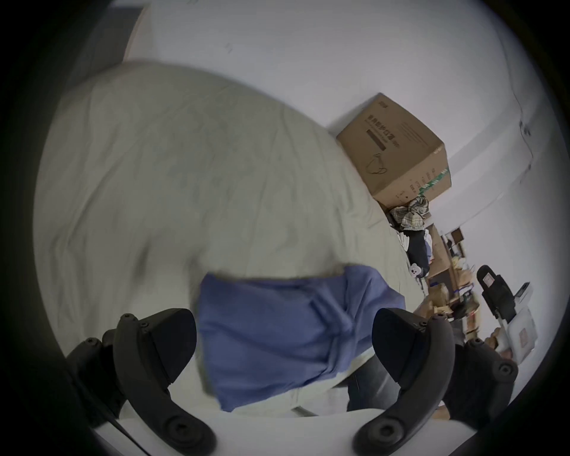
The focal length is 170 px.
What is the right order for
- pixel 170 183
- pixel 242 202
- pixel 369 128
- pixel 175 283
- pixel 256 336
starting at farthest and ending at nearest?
pixel 369 128 → pixel 242 202 → pixel 170 183 → pixel 256 336 → pixel 175 283

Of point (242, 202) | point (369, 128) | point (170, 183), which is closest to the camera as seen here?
point (170, 183)

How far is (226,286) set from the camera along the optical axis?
19.0 cm

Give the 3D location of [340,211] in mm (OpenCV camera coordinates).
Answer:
(160, -50, 465)

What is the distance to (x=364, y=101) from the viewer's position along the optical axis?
854 millimetres

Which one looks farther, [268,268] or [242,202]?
[242,202]

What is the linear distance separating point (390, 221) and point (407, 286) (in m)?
0.401

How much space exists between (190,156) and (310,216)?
0.271m

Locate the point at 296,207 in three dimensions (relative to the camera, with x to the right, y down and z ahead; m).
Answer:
(0.023, -0.044, 0.350)

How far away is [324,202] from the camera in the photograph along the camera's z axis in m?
0.431

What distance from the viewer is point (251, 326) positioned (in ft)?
0.594

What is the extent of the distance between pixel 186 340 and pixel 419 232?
111.2 centimetres

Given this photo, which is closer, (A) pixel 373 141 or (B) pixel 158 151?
(B) pixel 158 151

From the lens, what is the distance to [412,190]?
2.564 feet

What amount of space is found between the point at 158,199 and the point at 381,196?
3.140 ft

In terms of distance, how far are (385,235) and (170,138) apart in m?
0.791

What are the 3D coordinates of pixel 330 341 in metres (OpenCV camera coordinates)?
(0.072, 0.178, 0.221)

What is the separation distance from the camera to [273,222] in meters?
0.292

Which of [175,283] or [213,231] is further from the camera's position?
[213,231]

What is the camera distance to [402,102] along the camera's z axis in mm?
809

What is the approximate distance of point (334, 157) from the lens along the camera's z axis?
2.347 ft

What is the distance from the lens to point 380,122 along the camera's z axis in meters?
0.792

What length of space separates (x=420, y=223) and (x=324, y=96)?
0.963 m
